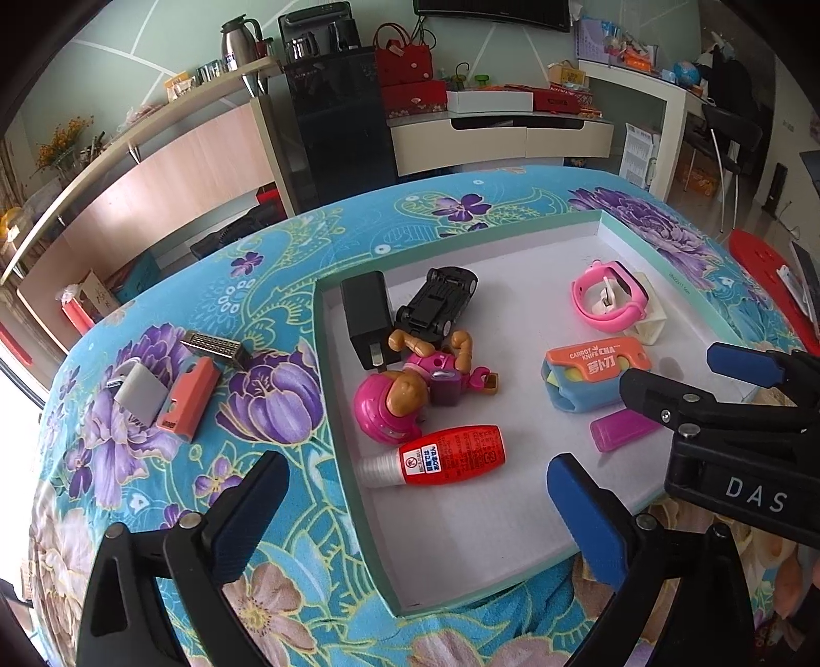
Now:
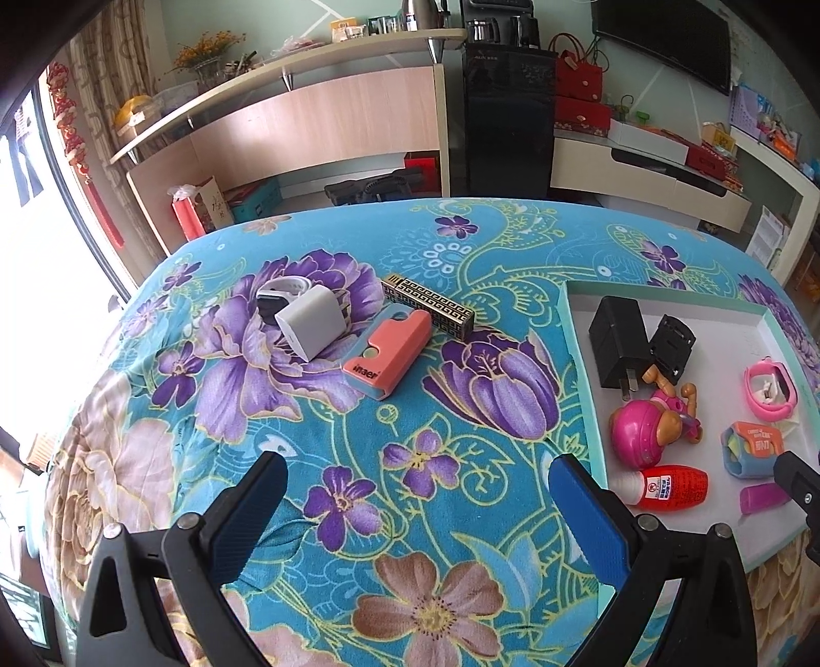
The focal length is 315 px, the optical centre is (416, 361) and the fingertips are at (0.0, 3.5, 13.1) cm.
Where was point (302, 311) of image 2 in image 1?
[127, 390]
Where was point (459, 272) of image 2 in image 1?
[243, 307]
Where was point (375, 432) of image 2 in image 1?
[189, 470]
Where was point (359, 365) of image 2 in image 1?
[165, 419]
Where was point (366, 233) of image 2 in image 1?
[181, 298]
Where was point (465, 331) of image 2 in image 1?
[240, 362]
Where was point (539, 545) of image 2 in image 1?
[317, 540]
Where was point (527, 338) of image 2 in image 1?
[296, 347]
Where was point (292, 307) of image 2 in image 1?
[122, 388]
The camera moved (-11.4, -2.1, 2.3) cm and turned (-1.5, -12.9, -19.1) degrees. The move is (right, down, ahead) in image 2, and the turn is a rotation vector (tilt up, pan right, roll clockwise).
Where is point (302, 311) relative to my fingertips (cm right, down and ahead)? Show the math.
In image 1: (127, 390)
Lens distortion: too large to triangulate
Depth by eye ≈ 21.0 cm
Right of the camera ≈ -8.0 cm
Down from the camera ≈ -3.5 cm
Offset = (right, down, depth) - fingertips = (-8.0, -3.5, 21.0) - (0.0, 3.5, 13.1) = (-8.0, -7.0, 7.9) cm
Between the fingers? no
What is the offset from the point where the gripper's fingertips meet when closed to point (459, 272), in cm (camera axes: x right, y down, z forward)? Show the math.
In image 1: (243, 307)
Lens distortion: too large to triangulate
Depth by eye ≈ 26.9 cm
Right of the camera ≈ 3.9 cm
Down from the camera ≈ -7.9 cm
Offset = (right, down, depth) - fingertips = (3.9, -7.9, 26.9) - (0.0, 3.5, 13.1) = (3.9, -11.4, 13.8) cm
Between the fingers? no
